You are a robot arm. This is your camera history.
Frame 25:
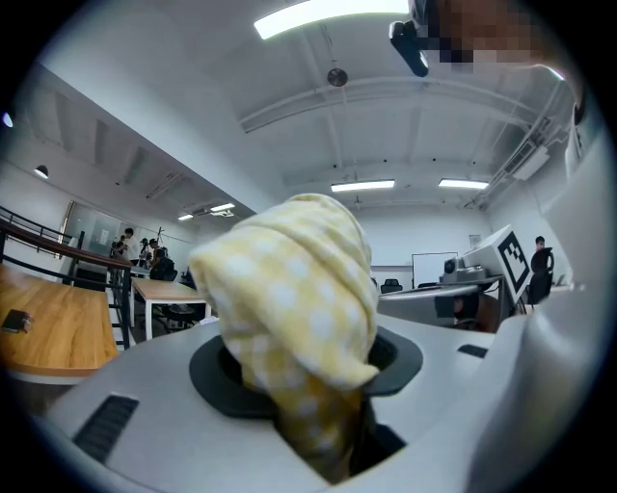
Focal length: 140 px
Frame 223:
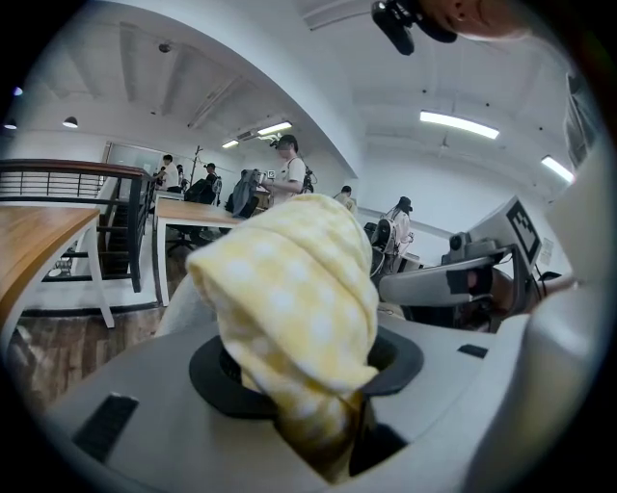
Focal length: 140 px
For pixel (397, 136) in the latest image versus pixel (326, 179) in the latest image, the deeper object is pixel (326, 179) in the latest image.
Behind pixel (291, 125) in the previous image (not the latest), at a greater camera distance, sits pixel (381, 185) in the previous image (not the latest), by 1.3 ft.
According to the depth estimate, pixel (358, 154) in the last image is 8.5 ft from the camera.
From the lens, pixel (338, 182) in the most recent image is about 10.8 ft away.
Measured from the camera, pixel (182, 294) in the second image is 0.7 ft away.
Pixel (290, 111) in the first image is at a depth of 5.3 ft.
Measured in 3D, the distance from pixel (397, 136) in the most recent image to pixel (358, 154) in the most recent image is 3.0 ft.
